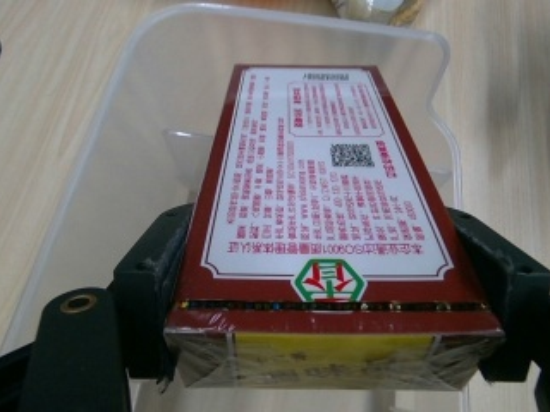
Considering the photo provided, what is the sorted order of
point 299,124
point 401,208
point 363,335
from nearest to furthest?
point 363,335
point 401,208
point 299,124

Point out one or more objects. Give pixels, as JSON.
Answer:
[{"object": "glossy film-wrapped cardboard box", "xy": [320, 232]}]

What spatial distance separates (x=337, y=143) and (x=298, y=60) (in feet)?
0.270

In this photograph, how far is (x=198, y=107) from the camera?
187mm

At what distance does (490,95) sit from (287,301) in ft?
0.820

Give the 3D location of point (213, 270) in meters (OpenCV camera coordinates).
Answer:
(-0.011, 0.012, 0.071)

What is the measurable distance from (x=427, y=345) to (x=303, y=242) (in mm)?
29

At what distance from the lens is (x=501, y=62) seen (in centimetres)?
25.8

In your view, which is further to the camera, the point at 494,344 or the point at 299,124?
the point at 299,124

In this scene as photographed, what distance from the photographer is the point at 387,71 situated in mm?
161

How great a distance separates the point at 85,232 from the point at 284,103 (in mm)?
82

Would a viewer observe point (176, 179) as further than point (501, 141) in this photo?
No

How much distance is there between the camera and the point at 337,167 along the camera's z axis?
3.56 inches

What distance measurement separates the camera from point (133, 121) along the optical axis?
0.494 ft

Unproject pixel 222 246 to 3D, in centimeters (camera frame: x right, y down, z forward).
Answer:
(-1.0, 0.8, 7.5)

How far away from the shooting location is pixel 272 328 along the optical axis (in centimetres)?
6.2

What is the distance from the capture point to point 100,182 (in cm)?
13.5

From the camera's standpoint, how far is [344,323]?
0.062 metres
